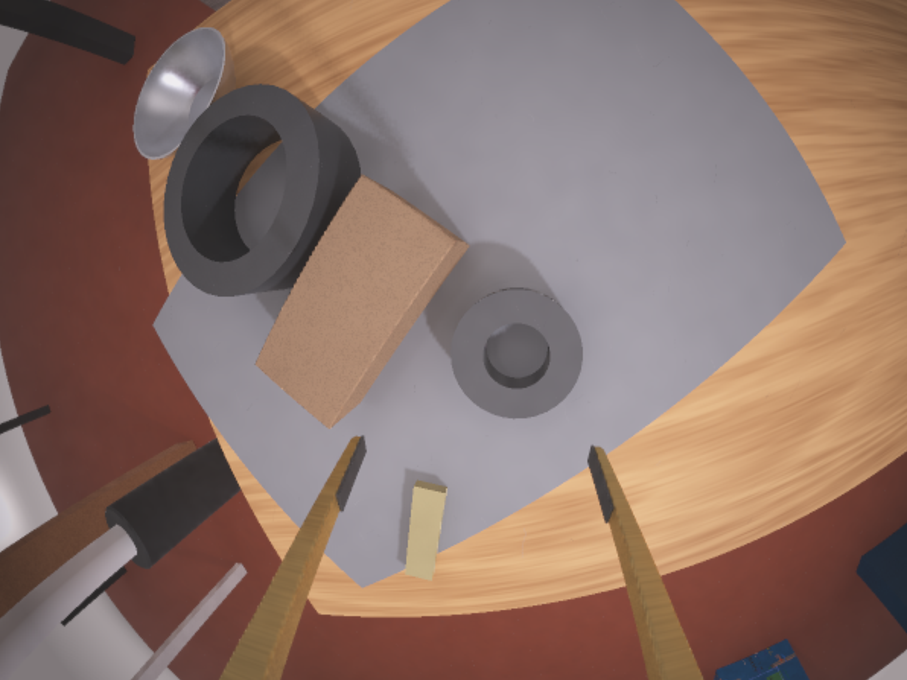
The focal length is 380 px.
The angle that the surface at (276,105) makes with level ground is 0°.
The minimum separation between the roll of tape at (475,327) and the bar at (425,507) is 63 mm.
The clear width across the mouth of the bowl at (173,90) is 91 mm.
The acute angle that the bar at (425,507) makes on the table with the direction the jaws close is 83°.
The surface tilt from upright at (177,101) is 36°.
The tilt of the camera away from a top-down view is 15°.
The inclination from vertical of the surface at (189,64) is 32°.
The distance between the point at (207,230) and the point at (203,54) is 141 mm.
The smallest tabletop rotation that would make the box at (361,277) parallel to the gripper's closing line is 56°.
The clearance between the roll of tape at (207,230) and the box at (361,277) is 6 mm.
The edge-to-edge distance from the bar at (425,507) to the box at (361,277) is 58 mm.
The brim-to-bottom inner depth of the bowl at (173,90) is 37 mm.
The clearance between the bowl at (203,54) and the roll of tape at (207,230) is 6 mm.
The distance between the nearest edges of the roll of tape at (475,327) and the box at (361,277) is 20 mm.
